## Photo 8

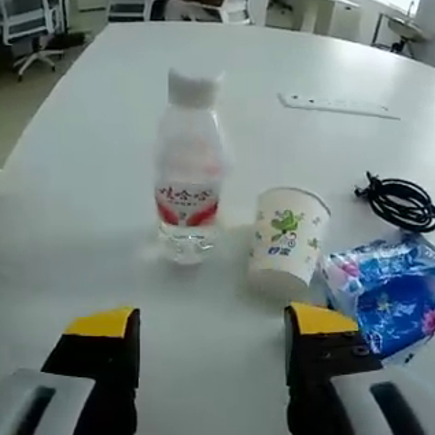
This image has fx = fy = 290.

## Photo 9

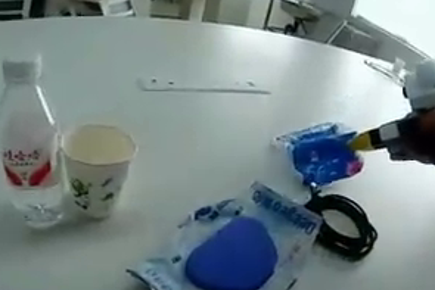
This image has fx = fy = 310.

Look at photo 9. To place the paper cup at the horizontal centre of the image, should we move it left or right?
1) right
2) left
1
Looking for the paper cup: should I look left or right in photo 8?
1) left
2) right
2
